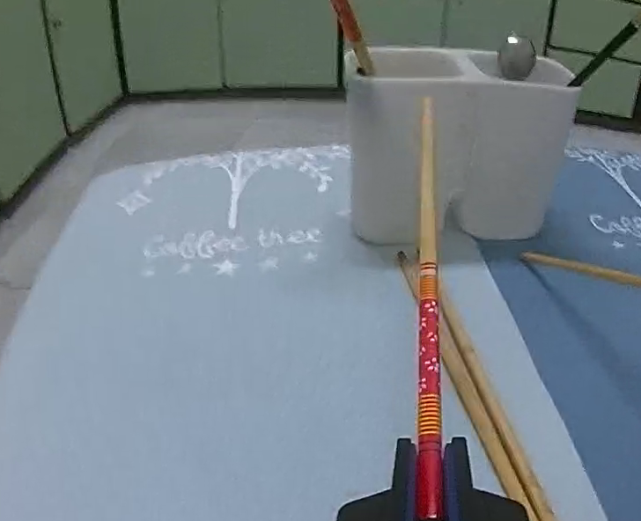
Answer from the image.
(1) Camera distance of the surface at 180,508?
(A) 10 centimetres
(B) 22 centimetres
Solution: B
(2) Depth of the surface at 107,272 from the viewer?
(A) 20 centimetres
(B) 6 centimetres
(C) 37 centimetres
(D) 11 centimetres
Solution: C
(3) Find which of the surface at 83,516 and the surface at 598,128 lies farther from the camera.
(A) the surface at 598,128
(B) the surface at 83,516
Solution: A
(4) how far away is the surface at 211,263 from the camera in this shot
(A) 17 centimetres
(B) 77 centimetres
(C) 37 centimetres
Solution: C
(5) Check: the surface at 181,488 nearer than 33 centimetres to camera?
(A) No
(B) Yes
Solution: B
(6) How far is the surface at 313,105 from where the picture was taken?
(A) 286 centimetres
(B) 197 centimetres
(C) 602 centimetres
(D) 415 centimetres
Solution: B
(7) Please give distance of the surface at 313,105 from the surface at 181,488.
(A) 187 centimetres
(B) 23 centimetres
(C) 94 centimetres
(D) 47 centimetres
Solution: A
